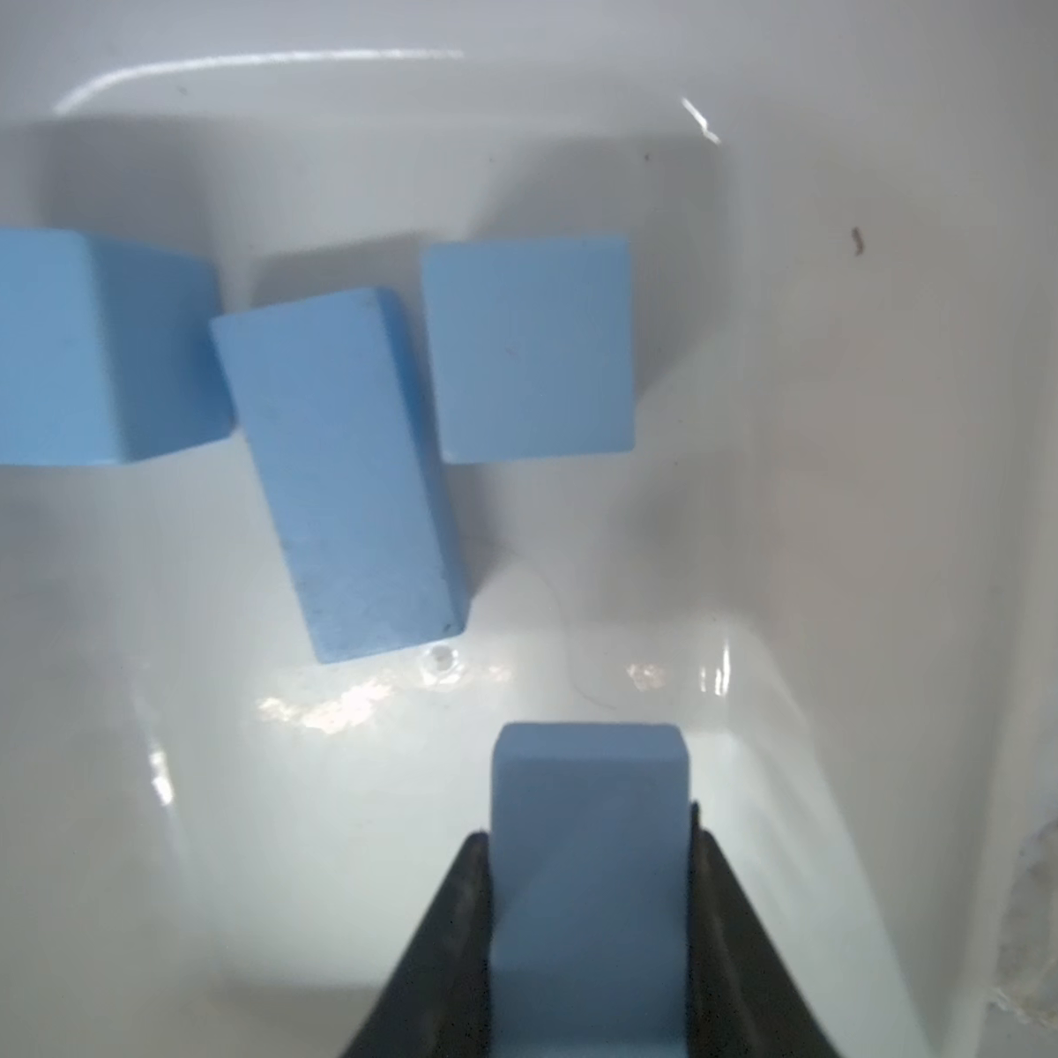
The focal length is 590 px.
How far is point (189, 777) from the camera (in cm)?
13.2
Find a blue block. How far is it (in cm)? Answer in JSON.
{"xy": [52, 346], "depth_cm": 8.1}
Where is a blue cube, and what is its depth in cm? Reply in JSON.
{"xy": [528, 302], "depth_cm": 8.5}
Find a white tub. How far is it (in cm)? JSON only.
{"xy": [111, 831], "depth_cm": 12.6}
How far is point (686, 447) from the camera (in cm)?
12.2
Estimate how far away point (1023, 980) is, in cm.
17.5
